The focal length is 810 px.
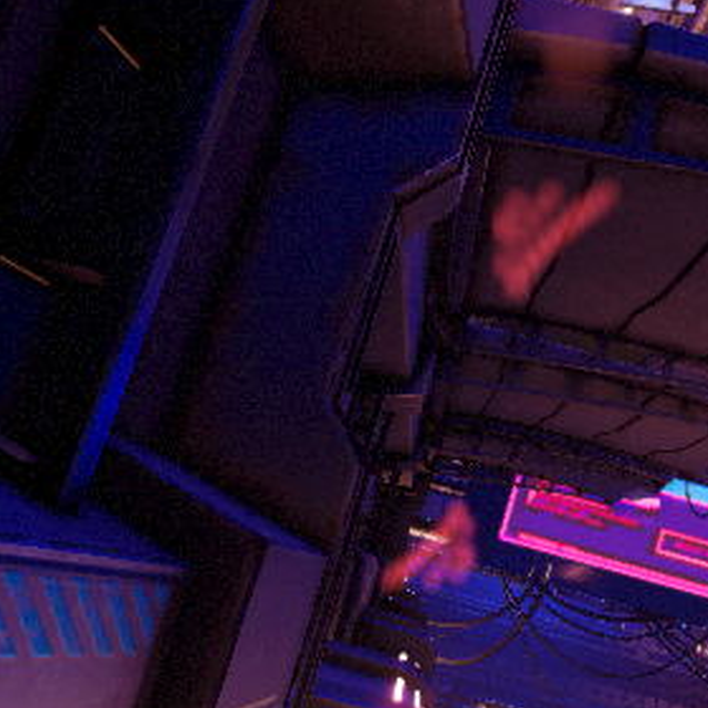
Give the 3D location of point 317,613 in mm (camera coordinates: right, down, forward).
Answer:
(-87, 712, 2197)

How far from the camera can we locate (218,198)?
2.39 meters

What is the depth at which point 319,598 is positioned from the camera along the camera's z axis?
220 cm

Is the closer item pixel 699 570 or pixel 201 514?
pixel 201 514

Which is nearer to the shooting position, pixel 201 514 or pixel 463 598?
pixel 201 514

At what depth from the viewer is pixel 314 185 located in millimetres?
2548

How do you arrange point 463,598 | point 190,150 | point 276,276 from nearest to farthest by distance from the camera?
point 190,150, point 276,276, point 463,598

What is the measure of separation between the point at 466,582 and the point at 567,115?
42.4 metres

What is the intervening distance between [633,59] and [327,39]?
1.84 meters

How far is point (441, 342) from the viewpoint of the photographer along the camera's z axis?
7163 millimetres

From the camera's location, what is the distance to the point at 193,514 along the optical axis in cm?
181

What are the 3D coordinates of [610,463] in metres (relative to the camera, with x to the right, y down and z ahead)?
(3.92, 1.69, 11.72)

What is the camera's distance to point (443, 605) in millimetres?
42544

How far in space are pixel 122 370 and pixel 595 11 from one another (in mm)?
2883

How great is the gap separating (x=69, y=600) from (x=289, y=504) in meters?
0.88

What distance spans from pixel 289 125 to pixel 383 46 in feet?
1.24

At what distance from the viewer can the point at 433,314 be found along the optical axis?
6868 mm

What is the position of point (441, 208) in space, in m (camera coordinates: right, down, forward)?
(0.31, -0.48, 2.76)

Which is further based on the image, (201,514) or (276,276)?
(276,276)

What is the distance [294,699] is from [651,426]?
8.55 m

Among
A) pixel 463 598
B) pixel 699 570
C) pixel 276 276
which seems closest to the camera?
pixel 276 276

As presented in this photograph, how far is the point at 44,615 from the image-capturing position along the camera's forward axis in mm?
1414

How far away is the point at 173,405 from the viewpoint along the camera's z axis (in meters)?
2.40
